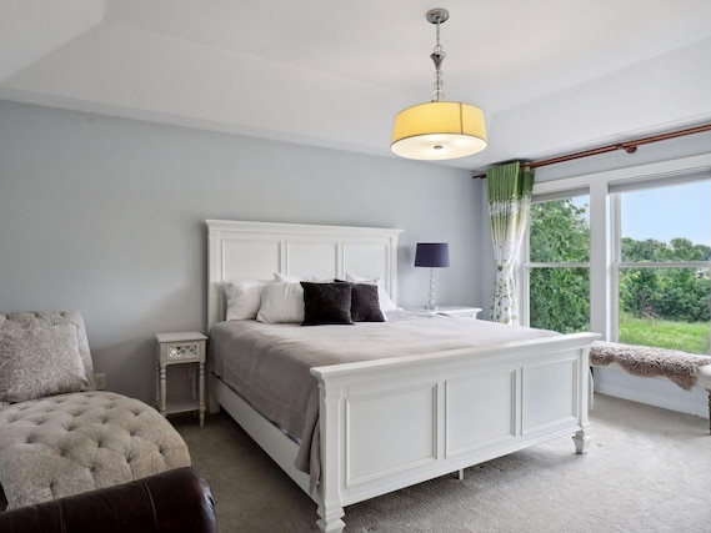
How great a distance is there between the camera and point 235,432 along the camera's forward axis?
3.19m

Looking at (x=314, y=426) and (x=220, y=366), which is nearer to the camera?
(x=314, y=426)

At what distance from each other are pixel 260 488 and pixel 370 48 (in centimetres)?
282

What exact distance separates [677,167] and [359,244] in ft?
8.88

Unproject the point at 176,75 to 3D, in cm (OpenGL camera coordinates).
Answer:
(-125, 134, -314)

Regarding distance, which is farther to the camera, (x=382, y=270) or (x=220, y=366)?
(x=382, y=270)

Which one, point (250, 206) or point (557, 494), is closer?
point (557, 494)

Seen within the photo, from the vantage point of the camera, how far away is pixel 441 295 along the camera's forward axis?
5138 millimetres

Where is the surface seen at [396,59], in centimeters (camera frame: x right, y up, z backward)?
(29, 149, -328)

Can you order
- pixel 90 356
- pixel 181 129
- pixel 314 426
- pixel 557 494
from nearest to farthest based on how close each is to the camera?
pixel 314 426 < pixel 557 494 < pixel 90 356 < pixel 181 129

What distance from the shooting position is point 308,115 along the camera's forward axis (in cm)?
375

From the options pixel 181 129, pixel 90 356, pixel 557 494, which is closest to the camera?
pixel 557 494

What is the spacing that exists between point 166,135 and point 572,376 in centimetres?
337

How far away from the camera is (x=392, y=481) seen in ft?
6.91

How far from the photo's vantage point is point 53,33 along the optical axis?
260cm

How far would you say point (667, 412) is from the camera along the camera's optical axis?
3732 millimetres

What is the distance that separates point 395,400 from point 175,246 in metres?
2.32

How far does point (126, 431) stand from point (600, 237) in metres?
4.17

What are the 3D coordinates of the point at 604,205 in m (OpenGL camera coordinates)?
(2.30, 0.57, -4.29)

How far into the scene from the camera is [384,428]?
2.08 metres

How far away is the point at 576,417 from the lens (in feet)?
9.38

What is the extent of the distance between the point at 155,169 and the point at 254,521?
2.62 meters

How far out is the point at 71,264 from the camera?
318 cm
